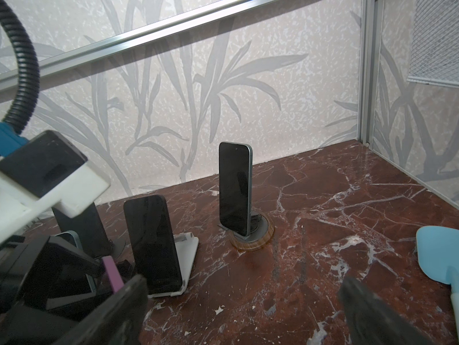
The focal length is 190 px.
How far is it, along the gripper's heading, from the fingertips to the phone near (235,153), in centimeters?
23.3 centimeters
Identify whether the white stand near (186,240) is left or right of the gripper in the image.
left
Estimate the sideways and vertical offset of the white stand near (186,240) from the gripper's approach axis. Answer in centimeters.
10.9 centimeters to the left; 20.4 centimeters down
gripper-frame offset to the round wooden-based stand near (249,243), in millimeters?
18 millimeters to the right; 181 millimeters down; 204 millimeters forward
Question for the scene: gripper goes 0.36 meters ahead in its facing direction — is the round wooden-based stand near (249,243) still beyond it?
no
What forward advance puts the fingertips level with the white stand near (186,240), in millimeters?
237 millimeters
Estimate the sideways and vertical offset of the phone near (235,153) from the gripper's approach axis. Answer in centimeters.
0.5 centimeters to the left; 2.7 centimeters down
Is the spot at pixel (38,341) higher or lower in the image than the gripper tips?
lower
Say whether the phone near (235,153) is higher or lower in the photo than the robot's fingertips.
higher
